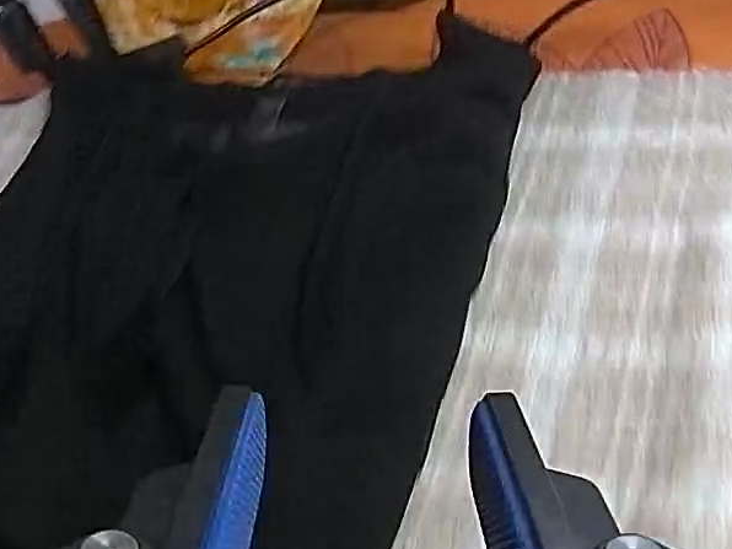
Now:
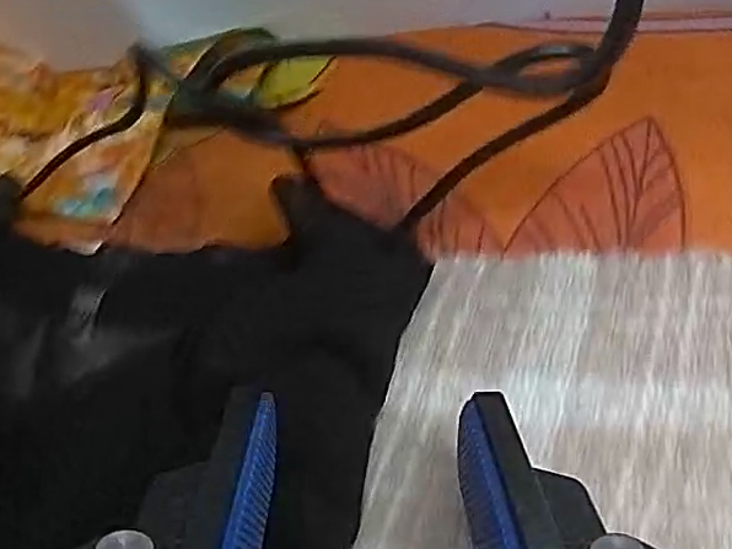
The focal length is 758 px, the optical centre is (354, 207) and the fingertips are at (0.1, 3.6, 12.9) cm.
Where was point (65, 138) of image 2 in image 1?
[225, 16]
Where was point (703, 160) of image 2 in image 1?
[699, 31]
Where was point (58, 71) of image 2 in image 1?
out of view
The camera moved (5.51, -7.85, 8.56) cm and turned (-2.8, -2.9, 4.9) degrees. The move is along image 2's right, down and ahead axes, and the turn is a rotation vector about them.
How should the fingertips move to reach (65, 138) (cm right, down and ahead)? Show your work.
Match in image 1: (225, 16)
Lens distortion: noticeable, but triangulation still works here
Without the rotation = (225, 16) rotated by (2.8, 2.9, -4.9) degrees = (245, -12)
Disparity in x = 245 − 65 = 180 px
Pixels from centre = 245 − 354 = -109 px
Depth = (focal length × move right − pixels from centre × move ahead) ÷ disparity = (758 × 5.51 − (-109) × 8.56) ÷ 180 = (4176.58 − (-933.04)) ÷ 180 = 5109.62 ÷ 180 = 28.4 cm
Right of the camera ≈ -11.4 cm
Down from the camera ≈ -2.7 cm
From the fingertips = (right, down, depth) − fingertips = (-11.4, -2.7, 28.4) − (0.1, 3.6, 12.9) = (-11.5, -6.3, 15.5) cm
Would closing now pinch that exact spot? no
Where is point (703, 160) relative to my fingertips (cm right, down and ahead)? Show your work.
Match in image 1: (699, 31)
Lens distortion: too large to triangulate
Estimated depth ≈ 16.1 cm
Right of the camera ≈ 8.0 cm
Down from the camera ≈ -1.1 cm
From the fingertips = (right, down, depth) − fingertips = (8.0, -1.1, 16.1) − (0.1, 3.6, 12.9) = (7.9, -4.7, 3.2) cm
Would closing now pinch that exact spot? no
